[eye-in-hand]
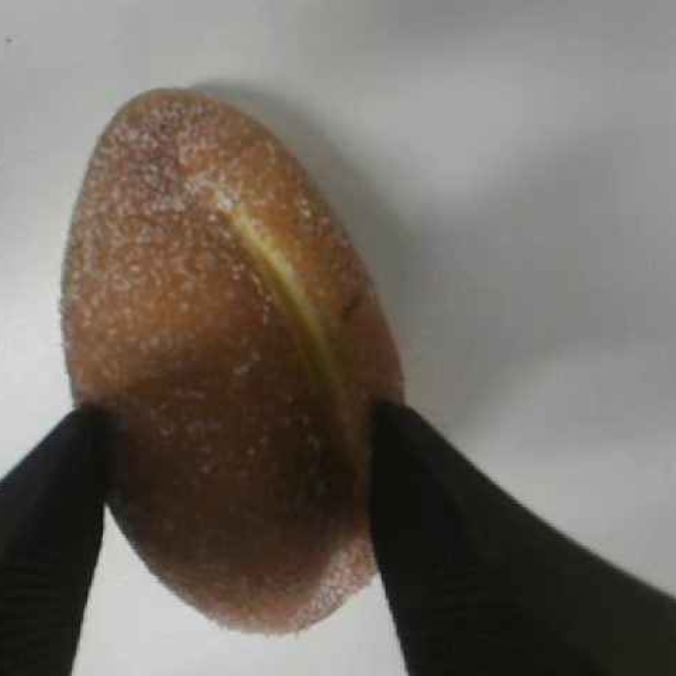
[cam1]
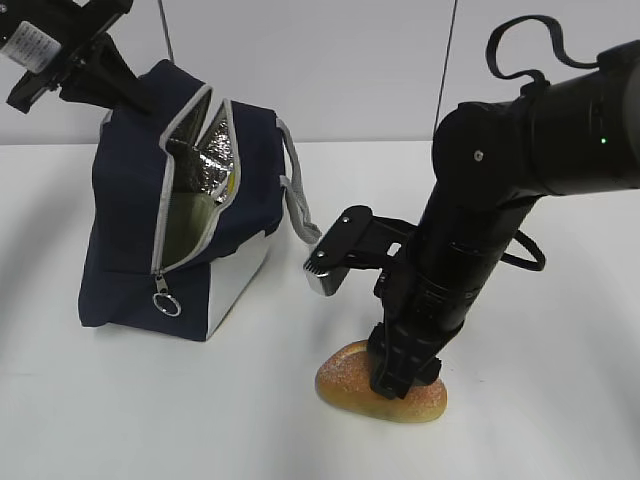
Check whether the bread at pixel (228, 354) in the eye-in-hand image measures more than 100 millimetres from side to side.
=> no
